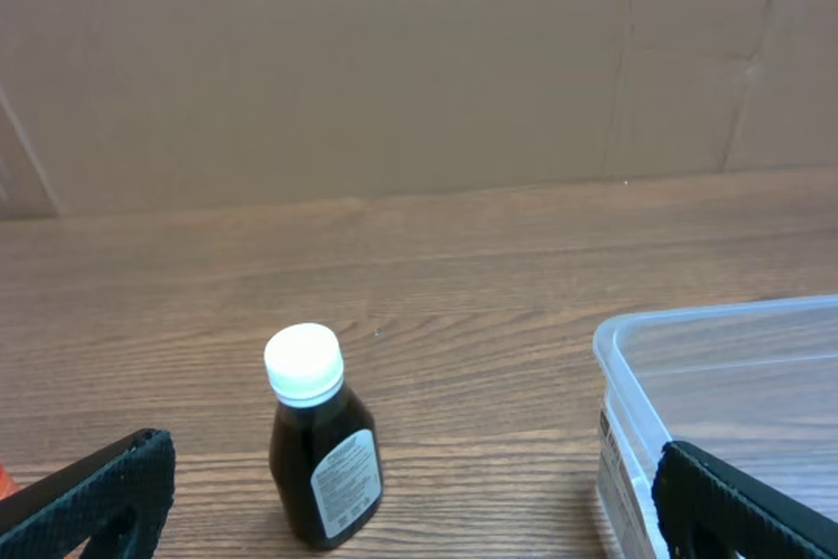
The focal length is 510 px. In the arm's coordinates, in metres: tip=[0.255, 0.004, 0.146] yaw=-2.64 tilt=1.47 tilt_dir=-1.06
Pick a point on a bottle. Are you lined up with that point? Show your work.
Bottle: at (323, 444)
Where the gripper would land, going straight down: below the image
Offset right in the image ≈ -0.041 m
Offset up in the image ≈ 0.077 m
Image right, in the arm's axes = (cos(yaw), sin(yaw)) = (cos(-2.64), sin(-2.64)) = (-0.877, -0.481)
Image up, in the arm's axes = (-sin(yaw), cos(yaw)) = (0.481, -0.877)
Move = offset right * image right + offset up * image up = -0.041 * (-0.877, -0.481) + 0.077 * (0.481, -0.877) = (0.073, -0.048) m
New position = tip + move = (0.255, 0.004) + (0.073, -0.048) = (0.328, -0.044) m
Distance to move = sqrt(0.073^2 + (-0.048)^2) = 0.087 m
Lined up (within 0.02 m)? 0.087 >= 0.02, so no
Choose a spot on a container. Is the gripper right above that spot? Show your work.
Container: at (768, 381)
Where the gripper would land, going straight down: below the image
Offset right in the image ≈ 0.172 m
Offset up in the image ≈ 0.121 m
Image right, in the arm's axes = (cos(yaw), sin(yaw)) = (cos(-2.64), sin(-2.64)) = (-0.877, -0.481)
Image up, in the arm's axes = (-sin(yaw), cos(yaw)) = (0.481, -0.877)
Move = offset right * image right + offset up * image up = 0.172 * (-0.877, -0.481) + 0.121 * (0.481, -0.877) = (-0.093, -0.189) m
New position = tip + move = (0.255, 0.004) + (-0.093, -0.189) = (0.162, -0.185) m
Distance to move = sqrt((-0.093)^2 + (-0.189)^2) = 0.211 m
Lined up (within 0.02 m)? 0.211 >= 0.02, so no
